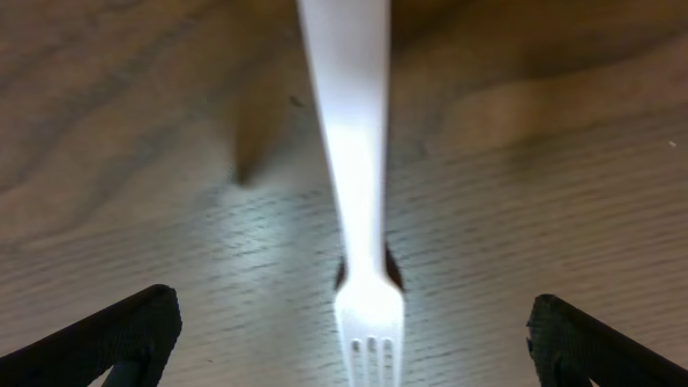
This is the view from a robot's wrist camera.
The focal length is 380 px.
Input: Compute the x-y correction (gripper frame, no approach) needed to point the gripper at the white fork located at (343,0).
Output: 0.2 centimeters to the left, then 7.4 centimeters up
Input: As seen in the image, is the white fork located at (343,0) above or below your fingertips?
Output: above
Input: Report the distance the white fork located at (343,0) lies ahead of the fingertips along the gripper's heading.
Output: 3.2 centimeters
